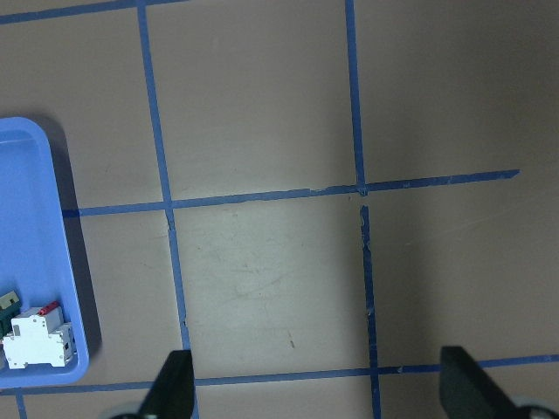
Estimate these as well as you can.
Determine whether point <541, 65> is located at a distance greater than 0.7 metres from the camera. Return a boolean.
False

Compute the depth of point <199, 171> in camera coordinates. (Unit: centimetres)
About 49.4 centimetres

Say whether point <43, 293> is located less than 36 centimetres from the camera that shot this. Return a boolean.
False

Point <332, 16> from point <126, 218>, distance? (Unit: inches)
About 13.6 inches

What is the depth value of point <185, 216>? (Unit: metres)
About 0.503 metres

